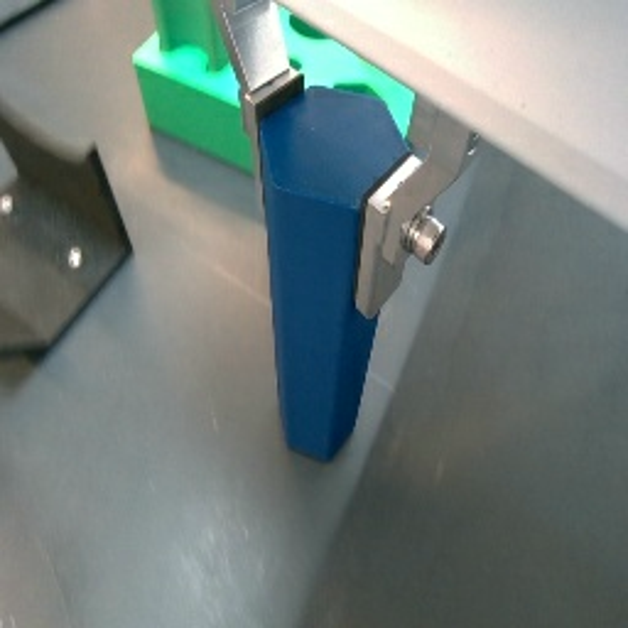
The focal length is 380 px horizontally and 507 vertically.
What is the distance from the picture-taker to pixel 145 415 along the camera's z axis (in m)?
0.240

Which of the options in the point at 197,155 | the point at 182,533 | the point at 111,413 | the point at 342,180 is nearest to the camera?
the point at 342,180

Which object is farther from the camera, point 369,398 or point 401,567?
point 369,398

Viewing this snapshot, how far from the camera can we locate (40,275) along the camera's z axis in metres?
0.273

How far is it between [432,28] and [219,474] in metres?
0.206

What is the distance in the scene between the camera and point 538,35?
0.060 metres

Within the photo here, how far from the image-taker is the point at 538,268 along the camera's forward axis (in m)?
0.221

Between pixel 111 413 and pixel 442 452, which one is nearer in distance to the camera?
pixel 442 452

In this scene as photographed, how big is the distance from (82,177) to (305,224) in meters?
0.204

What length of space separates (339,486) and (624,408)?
0.140 meters

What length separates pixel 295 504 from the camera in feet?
0.729

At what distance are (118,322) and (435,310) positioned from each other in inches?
8.71

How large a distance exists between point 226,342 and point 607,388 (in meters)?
0.210

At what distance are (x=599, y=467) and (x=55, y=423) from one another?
0.282m

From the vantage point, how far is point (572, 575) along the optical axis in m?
0.128

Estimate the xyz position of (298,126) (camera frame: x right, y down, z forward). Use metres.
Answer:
(-0.003, -0.047, 0.129)

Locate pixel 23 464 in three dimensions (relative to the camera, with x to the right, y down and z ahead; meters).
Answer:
(-0.167, 0.067, 0.224)

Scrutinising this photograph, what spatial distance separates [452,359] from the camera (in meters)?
0.226

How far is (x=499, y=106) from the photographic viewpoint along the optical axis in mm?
65

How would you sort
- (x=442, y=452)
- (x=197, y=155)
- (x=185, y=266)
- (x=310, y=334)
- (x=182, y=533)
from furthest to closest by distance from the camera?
1. (x=197, y=155)
2. (x=185, y=266)
3. (x=182, y=533)
4. (x=442, y=452)
5. (x=310, y=334)

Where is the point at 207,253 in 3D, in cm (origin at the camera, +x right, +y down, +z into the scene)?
(-7.7, -3.5, 29.7)

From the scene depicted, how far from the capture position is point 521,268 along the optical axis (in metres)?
0.231

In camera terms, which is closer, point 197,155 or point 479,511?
point 479,511
